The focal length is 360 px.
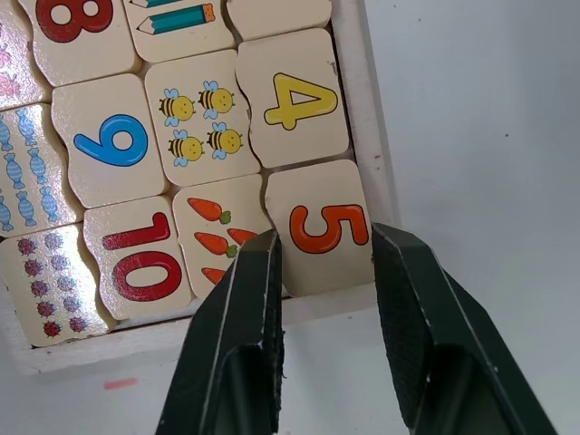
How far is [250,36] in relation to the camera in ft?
0.32

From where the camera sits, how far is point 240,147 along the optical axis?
10.3cm

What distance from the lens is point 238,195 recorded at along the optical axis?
0.342 feet

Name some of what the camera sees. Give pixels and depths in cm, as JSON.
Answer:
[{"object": "flat light-wood puzzle board", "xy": [358, 54], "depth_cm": 10.0}]

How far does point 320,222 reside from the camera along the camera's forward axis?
0.10m

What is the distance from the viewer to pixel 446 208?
0.11m

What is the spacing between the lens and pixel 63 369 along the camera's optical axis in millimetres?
118

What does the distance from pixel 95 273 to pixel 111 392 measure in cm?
4.4

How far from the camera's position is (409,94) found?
0.10 m

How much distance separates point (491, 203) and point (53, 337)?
0.474ft

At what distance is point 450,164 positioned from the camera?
0.11m

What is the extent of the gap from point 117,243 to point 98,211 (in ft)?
0.04

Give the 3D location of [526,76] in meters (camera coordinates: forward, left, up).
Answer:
(0.104, -0.070, 0.041)

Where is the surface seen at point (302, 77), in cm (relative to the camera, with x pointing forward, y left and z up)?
(9.9, -0.3, 3.8)

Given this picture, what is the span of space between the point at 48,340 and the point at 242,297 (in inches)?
3.28
